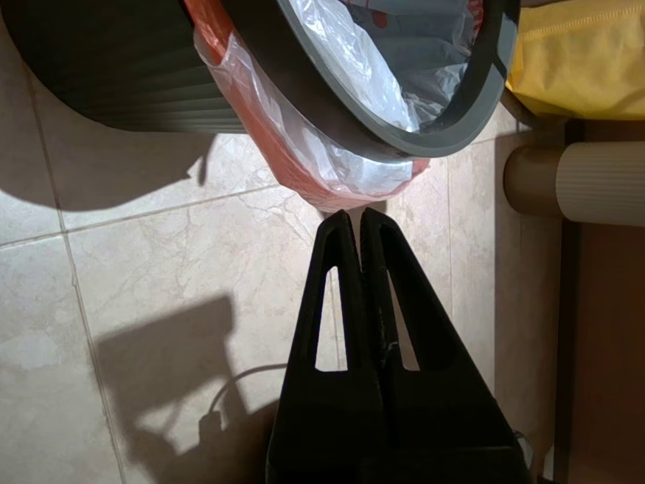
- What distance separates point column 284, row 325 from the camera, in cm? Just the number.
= 57
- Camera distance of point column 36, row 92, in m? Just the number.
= 0.36
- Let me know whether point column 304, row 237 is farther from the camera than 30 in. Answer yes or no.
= No.
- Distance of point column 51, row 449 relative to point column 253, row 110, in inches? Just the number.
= 15
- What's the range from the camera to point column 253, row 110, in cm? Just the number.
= 18
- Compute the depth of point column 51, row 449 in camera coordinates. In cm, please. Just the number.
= 39
